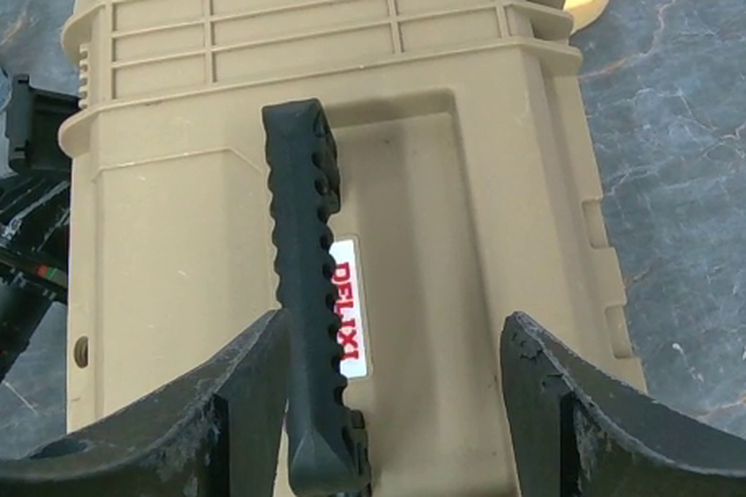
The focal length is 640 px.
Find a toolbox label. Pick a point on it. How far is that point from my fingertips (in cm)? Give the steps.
Where the fingertips would meet: pixel (393, 327), depth: about 14.9 cm
Toolbox label: pixel (360, 367), depth: about 25.0 cm
Forward = object depth - fingertip depth = 25.0 - 14.9 = 10.1 cm
Right of the fingertips: about -1.4 cm
Down from the fingertips: about 2.8 cm
Distance = sqrt(forward^2 + right^2 + down^2) = sqrt(10.1^2 + (-1.4)^2 + 2.8^2) = 10.6 cm
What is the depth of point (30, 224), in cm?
35.1
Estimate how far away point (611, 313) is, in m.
0.27
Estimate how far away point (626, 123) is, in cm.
49.5
